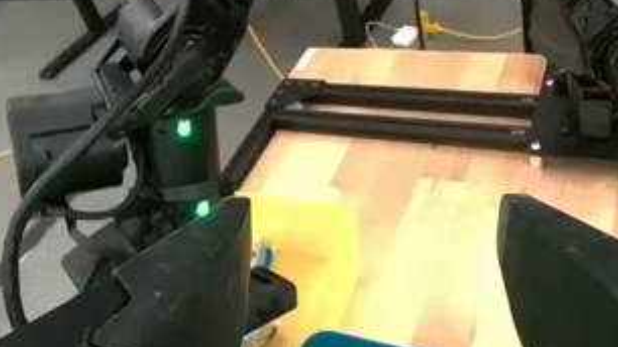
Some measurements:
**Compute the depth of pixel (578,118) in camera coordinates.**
That's 65.9 cm.

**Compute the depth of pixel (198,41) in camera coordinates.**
That's 39.3 cm.

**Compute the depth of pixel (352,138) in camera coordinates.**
That's 77.4 cm.

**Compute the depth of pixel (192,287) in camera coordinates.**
That's 7.4 cm.

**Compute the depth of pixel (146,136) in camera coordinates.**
That's 42.1 cm.

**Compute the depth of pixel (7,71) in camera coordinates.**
That's 312.6 cm.

